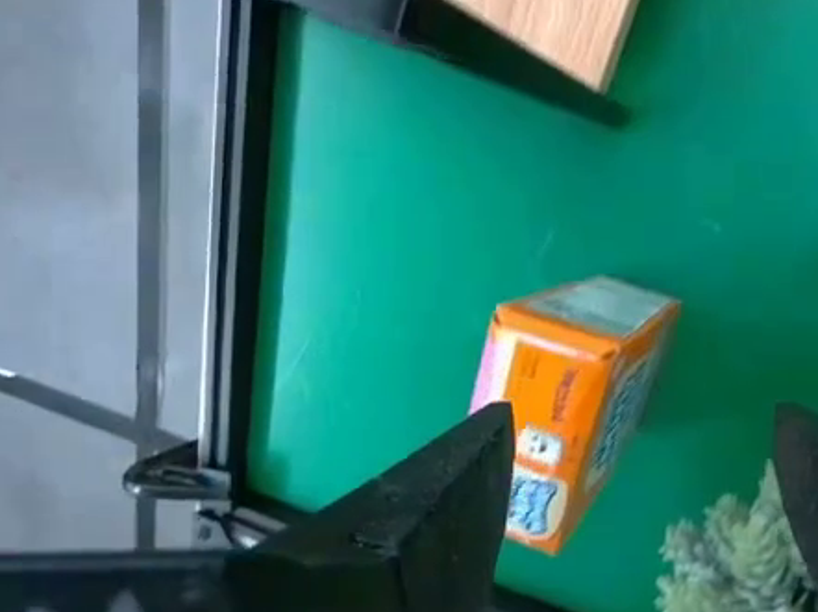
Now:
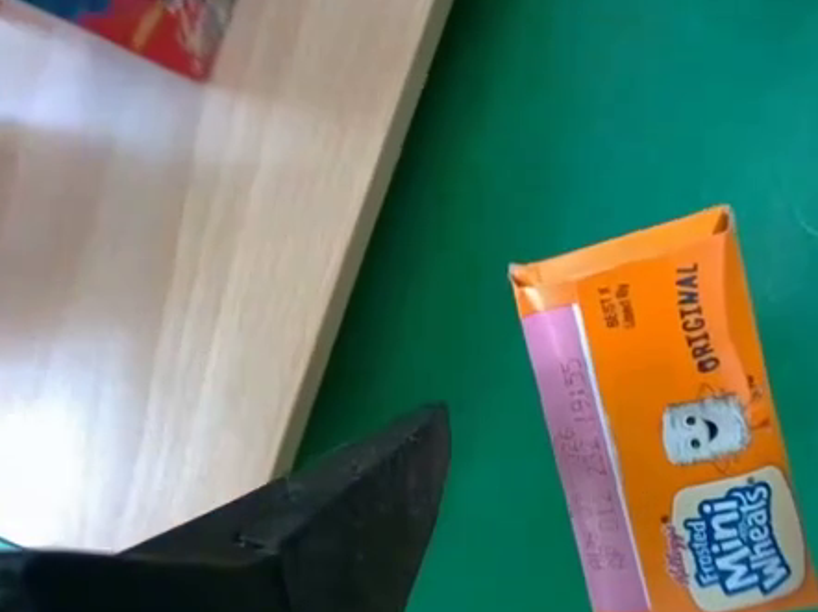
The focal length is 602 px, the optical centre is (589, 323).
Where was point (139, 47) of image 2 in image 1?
out of view
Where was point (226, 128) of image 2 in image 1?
out of view
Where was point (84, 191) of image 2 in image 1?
out of view
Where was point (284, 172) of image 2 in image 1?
out of view
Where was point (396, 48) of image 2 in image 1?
out of view
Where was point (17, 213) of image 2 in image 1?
out of view
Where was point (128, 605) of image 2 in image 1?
on the gripper
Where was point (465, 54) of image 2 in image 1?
out of view
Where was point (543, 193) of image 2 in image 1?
out of view
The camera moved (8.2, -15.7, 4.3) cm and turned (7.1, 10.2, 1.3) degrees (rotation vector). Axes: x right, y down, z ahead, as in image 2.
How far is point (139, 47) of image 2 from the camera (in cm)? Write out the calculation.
In image 1: out of view, so can't triangulate
Depth ≈ 16.3 cm
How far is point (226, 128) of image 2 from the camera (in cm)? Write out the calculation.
In image 1: out of view, so can't triangulate
Depth ≈ 19.1 cm
